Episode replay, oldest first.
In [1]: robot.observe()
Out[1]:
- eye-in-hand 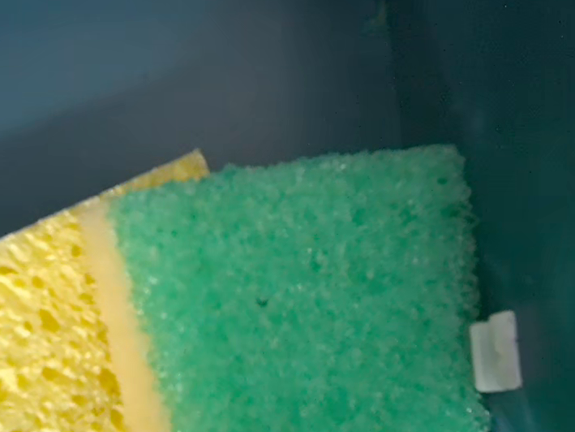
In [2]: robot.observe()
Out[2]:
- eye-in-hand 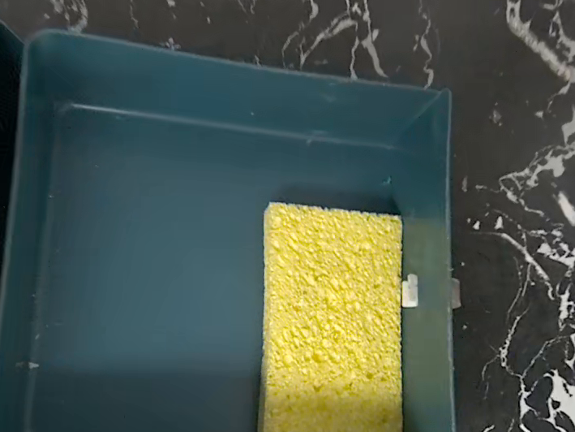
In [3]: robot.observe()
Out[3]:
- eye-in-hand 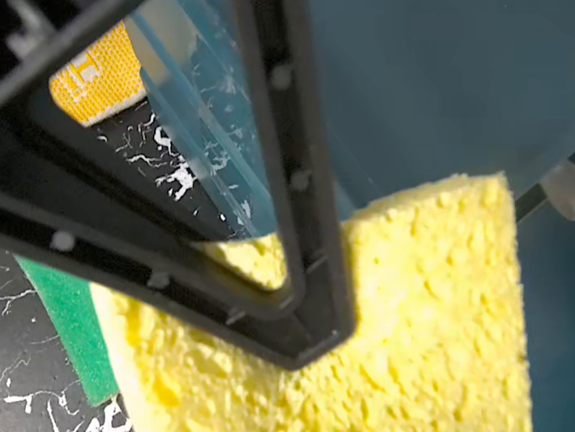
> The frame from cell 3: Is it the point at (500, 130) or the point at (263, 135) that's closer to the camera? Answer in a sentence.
Between the point at (500, 130) and the point at (263, 135), the lens is nearest to the point at (263, 135).
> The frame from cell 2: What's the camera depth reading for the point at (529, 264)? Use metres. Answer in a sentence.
Looking through the camera, the point at (529, 264) is about 0.307 m away.
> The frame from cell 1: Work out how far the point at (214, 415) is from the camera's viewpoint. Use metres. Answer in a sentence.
The camera sees the point at (214, 415) at a depth of 0.082 m.
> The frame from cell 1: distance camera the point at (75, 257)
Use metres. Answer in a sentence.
Measured from the camera, the point at (75, 257) is 0.087 m away.
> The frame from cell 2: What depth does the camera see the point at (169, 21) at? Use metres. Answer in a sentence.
The point at (169, 21) is at a depth of 0.407 m.
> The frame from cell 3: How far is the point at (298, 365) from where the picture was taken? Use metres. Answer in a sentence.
The point at (298, 365) appears at a camera distance of 0.090 m.
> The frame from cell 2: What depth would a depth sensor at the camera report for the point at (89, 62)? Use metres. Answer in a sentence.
The point at (89, 62) is at a depth of 0.268 m.
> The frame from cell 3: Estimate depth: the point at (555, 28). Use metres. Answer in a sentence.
The point at (555, 28) sits 0.202 m from the camera.
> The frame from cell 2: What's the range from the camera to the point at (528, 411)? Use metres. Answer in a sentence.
The camera is separated from the point at (528, 411) by 0.287 m.
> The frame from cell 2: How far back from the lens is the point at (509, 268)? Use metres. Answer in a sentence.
Along the camera's viewing axis, the point at (509, 268) is 0.309 m out.
